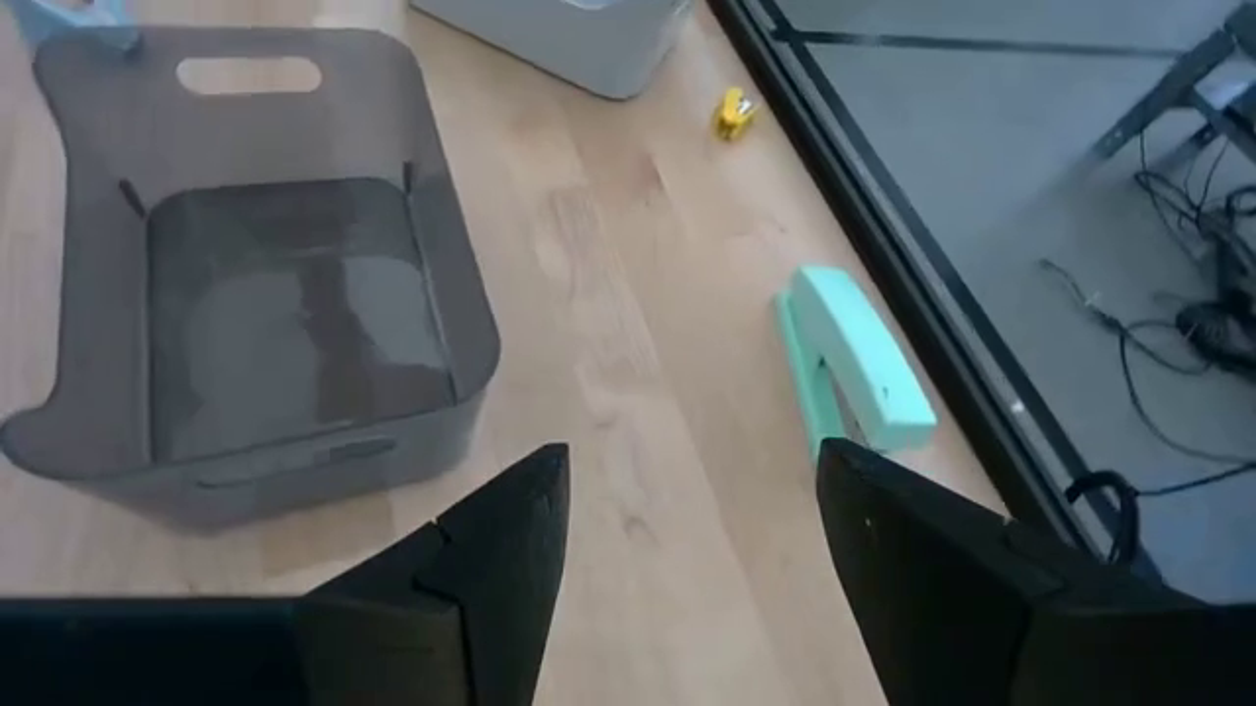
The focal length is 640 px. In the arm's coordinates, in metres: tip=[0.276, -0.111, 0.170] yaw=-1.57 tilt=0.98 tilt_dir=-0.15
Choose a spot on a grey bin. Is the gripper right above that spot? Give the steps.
Grey bin: at (277, 359)
Going straight down, the gripper lands at: (559, 649)
Error right in the picture ≈ -0.135 m
Error up in the picture ≈ 0.112 m
Picture right, in the arm's axes = (cos(yaw), sin(yaw)) = (cos(-1.57), sin(-1.57)) = (0.001, -1.000)
Picture up, in the arm's axes = (-sin(yaw), cos(yaw)) = (1.000, 0.001)
Move = error right * picture right + error up * picture up = -0.135 * (0.001, -1.000) + 0.112 * (1.000, 0.001) = (0.112, 0.135) m
Goal = tip + move = (0.276, -0.111) + (0.112, 0.135) = (0.388, 0.024) m
Length of the move = sqrt(0.112^2 + 0.135^2) = 0.175 m
Lined up (within 0.02 m)? 0.175 >= 0.02, so no
